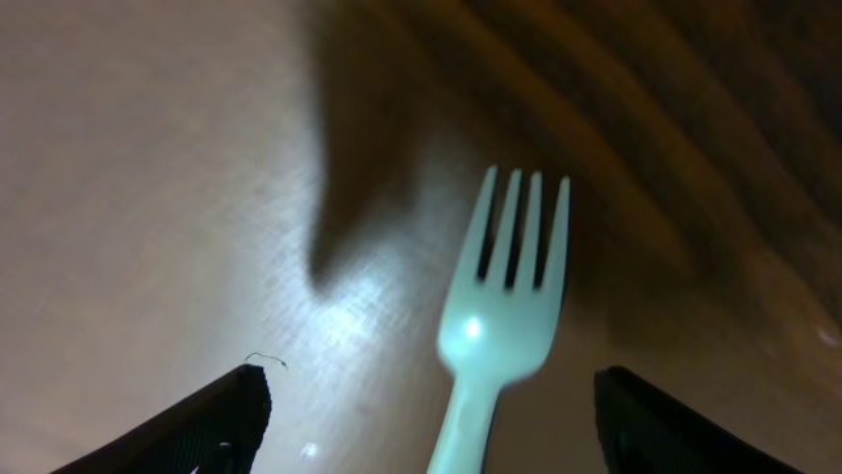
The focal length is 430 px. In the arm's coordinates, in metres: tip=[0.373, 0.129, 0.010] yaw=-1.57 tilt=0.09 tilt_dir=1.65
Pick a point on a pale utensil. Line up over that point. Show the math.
Pale utensil: at (497, 317)
Where the gripper would land: (428, 332)
Offset right in the picture ≈ 0.016 m
Offset up in the picture ≈ 0.016 m
Picture right, in the arm's axes = (cos(yaw), sin(yaw)) = (cos(-1.57), sin(-1.57)) = (0.001, -1.000)
Picture up, in the arm's axes = (-sin(yaw), cos(yaw)) = (1.000, 0.001)
Move = offset right · picture right + offset up · picture up = 0.016 · (0.001, -1.000) + 0.016 · (1.000, 0.001) = (0.016, -0.016) m
Goal = tip + move = (0.373, 0.129) + (0.016, -0.016) = (0.389, 0.113) m
Length of the move = √(0.016² + (-0.016)²) = 0.023 m
Lined up already (within 0.02 m)? 0.023 ≥ 0.02, so no
